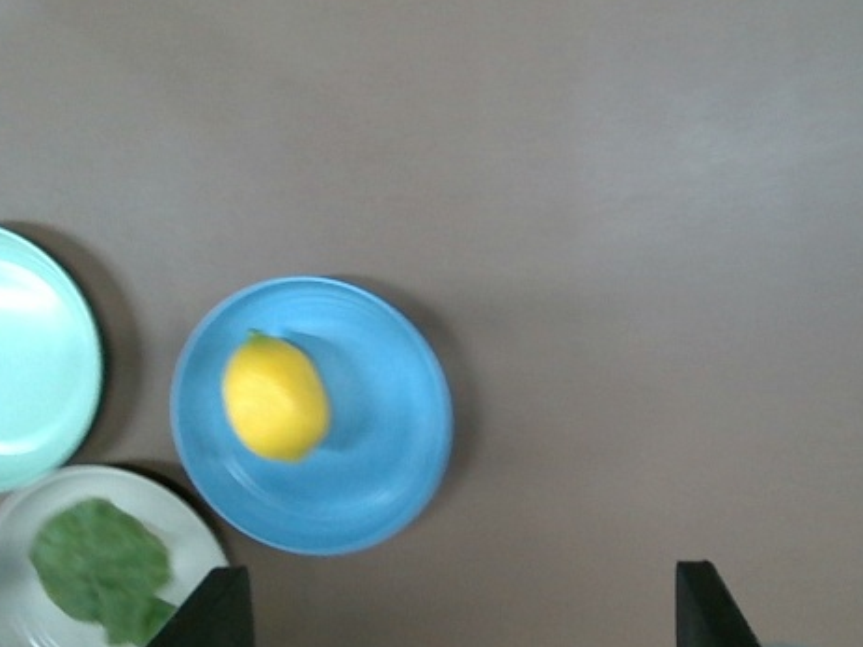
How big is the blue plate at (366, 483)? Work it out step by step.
Physical size ~ 20.0 cm
Edges: (172, 416), (452, 416)
Apparent size = 452 - 172 = 280 px
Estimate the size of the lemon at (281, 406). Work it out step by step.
Physical size ~ 8.1 cm
Edges: (231, 356), (318, 443)
Apparent size = sqrt((318 - 231)**2 + (443 - 356)**2) = 123 px
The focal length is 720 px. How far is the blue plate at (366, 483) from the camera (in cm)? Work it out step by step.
Depth = focal length * physical size / apparent size = 720 * 20.0 / 280 = 51.4 cm
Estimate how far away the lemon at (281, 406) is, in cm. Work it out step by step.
Depth = focal length * physical size / apparent size = 720 * 8.1 / 123 = 47.4 cm
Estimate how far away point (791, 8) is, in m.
0.47
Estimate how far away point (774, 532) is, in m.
0.51
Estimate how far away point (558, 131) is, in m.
0.49
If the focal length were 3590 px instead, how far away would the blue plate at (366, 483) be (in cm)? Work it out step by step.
Depth = focal length * physical size / apparent size = 3590 * 20.0 / 280 = 256.4 cm
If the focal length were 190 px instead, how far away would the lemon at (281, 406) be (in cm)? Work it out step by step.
Depth = focal length * physical size / apparent size = 190 * 8.1 / 123 = 12.5 cm
